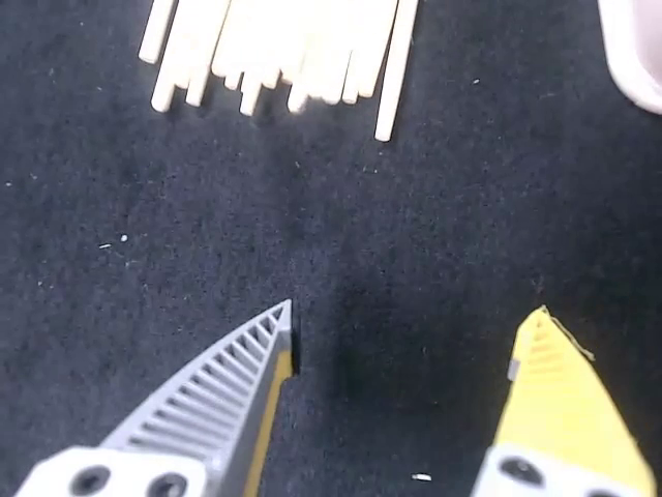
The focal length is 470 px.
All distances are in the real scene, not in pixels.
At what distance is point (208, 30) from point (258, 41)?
1.8 cm

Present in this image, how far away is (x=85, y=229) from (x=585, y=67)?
165 millimetres

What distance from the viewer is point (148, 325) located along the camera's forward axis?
0.15 meters

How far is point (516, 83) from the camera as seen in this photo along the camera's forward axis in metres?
0.14

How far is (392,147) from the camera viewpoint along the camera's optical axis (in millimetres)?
144

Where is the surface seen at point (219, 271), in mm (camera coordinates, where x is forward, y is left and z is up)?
(150, 32, -9)

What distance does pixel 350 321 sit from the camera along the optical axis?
140 millimetres

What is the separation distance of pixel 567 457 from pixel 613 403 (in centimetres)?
5.7

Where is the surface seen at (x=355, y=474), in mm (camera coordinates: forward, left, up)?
(135, -10, -66)

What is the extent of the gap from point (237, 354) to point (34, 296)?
0.10 metres

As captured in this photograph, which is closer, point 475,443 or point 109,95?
point 475,443

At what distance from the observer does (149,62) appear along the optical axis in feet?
0.53

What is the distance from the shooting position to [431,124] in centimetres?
14.3

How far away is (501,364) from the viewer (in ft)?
0.43

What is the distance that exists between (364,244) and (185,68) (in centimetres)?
8.3

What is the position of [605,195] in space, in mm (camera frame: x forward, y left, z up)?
(131, -80, 13)

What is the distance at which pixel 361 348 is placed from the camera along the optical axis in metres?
0.14

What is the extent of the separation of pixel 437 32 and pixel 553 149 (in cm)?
5.0

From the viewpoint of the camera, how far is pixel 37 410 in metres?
0.16
